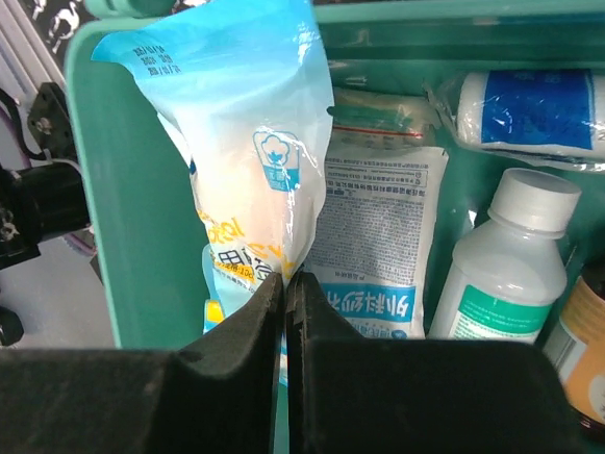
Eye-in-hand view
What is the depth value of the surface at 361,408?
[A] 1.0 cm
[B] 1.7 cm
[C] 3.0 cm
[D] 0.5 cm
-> C
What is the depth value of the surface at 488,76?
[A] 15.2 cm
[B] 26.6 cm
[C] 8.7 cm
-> A
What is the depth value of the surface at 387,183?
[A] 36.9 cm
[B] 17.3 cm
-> B
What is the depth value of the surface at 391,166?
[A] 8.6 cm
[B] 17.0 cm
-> B
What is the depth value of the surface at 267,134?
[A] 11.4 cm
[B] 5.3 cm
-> A
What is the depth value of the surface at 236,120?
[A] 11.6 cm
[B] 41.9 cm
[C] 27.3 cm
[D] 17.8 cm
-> A
